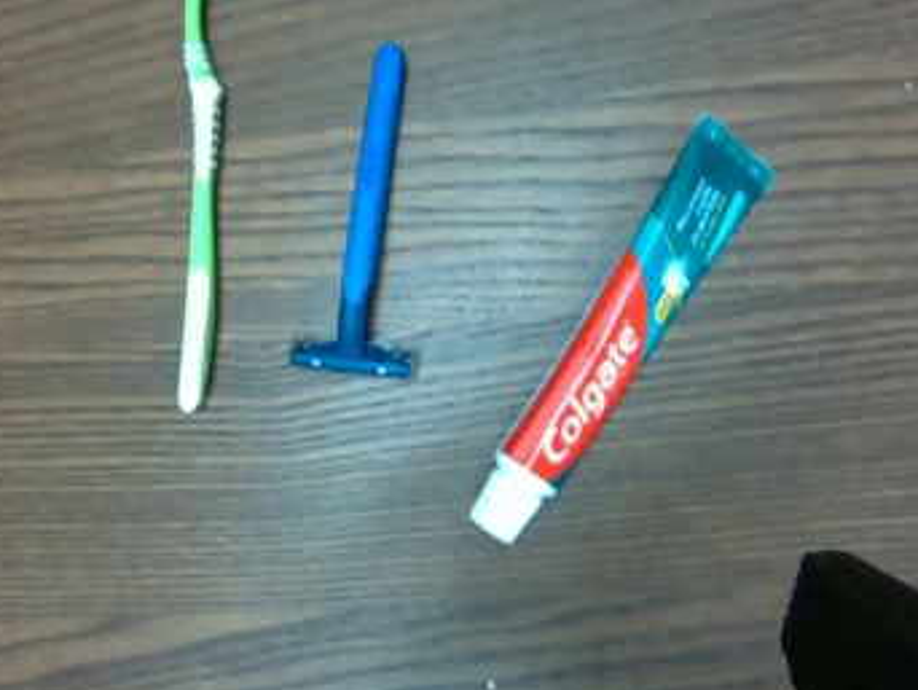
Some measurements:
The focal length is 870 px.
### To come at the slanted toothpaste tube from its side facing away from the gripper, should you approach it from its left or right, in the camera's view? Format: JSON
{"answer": "right"}

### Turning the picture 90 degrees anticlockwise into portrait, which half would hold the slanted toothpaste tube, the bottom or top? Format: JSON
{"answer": "top"}

